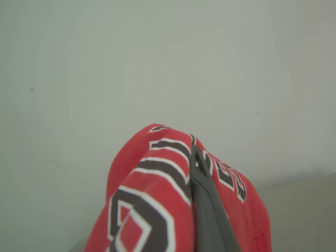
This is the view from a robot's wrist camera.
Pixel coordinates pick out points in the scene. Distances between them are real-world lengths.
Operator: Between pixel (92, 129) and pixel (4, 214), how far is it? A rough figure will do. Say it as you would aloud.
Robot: Twenty-nine centimetres
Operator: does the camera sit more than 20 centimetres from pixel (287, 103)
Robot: Yes
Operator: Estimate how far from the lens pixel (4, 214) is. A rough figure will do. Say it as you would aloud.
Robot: Thirty-nine centimetres
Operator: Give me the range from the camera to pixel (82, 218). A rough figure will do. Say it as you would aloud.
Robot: Forty-four centimetres
